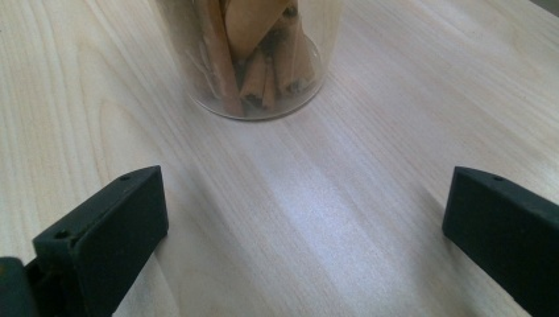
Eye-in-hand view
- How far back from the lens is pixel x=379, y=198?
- Around 10.1 cm.
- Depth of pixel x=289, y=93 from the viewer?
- 11.0 cm, roughly.
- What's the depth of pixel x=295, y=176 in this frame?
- 10.5 cm.
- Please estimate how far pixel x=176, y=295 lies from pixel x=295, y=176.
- Close to 5.5 cm.
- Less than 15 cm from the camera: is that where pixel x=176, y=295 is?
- Yes
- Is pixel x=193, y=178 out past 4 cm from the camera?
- Yes
